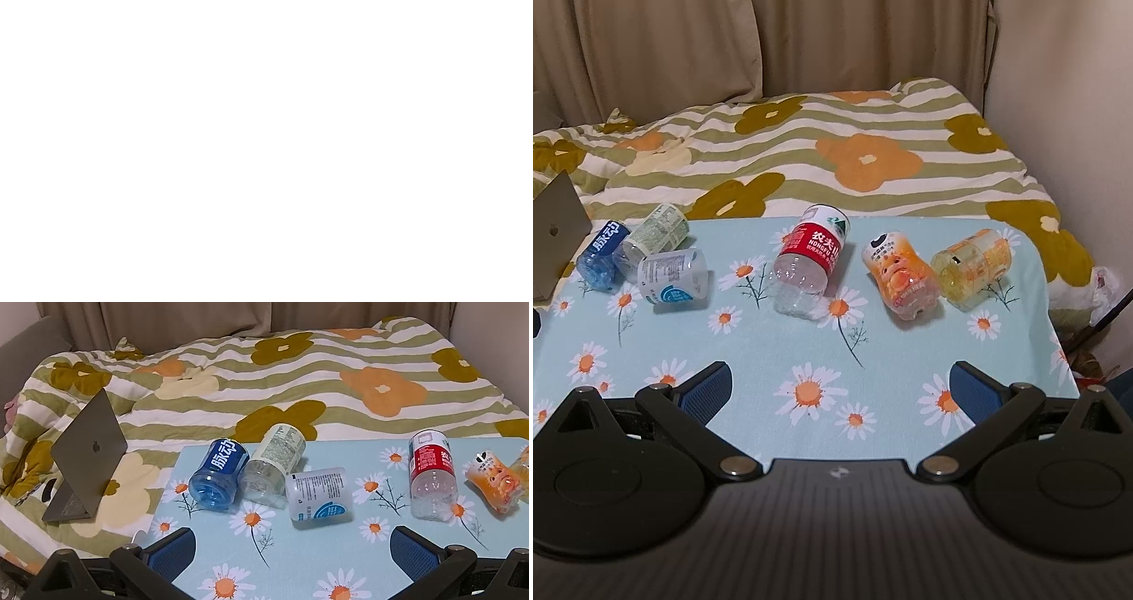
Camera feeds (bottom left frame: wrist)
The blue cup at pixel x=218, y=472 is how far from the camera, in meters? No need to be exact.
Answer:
0.38 m
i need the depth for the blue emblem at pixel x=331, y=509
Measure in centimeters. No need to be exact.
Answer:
36 cm
